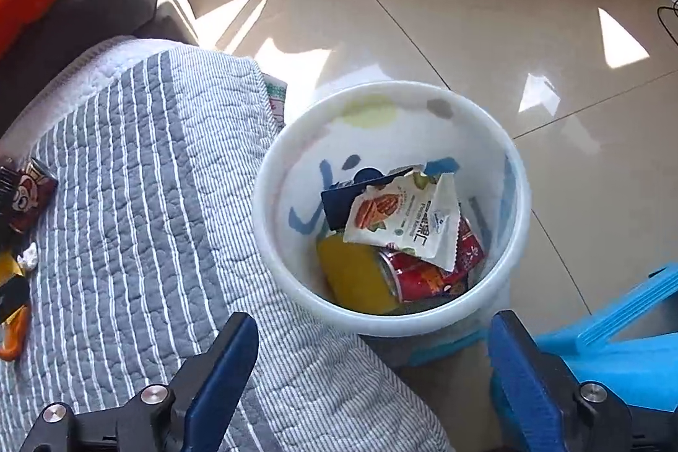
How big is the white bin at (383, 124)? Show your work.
True span: about 18.3 cm
Edge pixels: (252, 209), (529, 209)
Span in the image = 529 - 252 = 277 px
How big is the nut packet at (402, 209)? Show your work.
True span: about 9.0 cm
Edge pixels: (358, 196), (458, 225)
Span in the image = sqrt((458 - 358)^2 + (225 - 196)^2) = 104 px
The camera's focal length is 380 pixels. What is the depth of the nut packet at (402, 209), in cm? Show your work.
Depth = focal length * true span / span in the image = 380 * 9.0 / 104 = 32.9 cm
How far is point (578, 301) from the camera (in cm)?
49.0
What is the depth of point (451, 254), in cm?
29.5
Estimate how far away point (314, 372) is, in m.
0.25
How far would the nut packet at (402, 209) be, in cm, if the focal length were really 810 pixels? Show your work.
Depth = focal length * true span / span in the image = 810 * 9.0 / 104 = 70.1 cm
